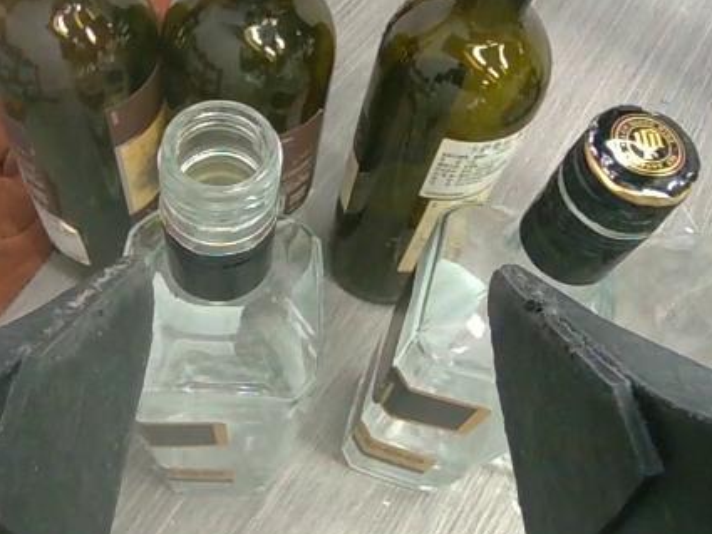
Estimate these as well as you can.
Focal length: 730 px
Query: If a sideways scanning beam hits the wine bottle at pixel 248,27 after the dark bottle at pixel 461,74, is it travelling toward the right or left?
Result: left
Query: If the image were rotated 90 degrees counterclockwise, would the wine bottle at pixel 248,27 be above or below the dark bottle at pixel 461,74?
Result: below
